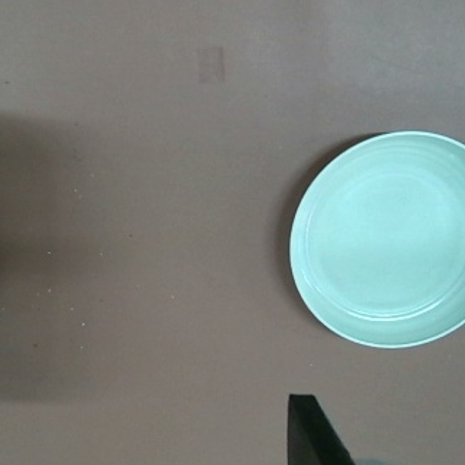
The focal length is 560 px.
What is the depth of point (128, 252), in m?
0.516
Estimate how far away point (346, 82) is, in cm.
48.8
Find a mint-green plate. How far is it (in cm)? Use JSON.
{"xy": [402, 232], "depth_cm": 50.8}
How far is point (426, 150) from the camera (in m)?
0.485
